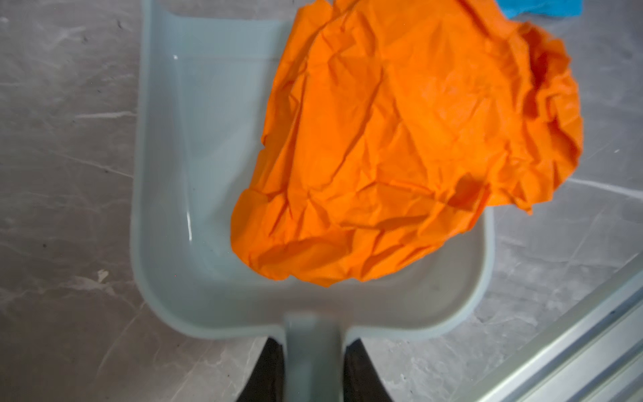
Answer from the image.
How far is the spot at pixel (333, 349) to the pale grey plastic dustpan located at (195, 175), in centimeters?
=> 8.1 cm
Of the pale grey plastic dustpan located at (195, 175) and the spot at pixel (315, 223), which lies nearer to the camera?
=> the spot at pixel (315, 223)
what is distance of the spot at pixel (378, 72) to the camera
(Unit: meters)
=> 0.070 m
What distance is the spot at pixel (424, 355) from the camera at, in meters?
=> 0.152 m
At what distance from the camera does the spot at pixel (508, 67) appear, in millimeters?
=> 73 mm
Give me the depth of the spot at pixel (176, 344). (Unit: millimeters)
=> 142 mm
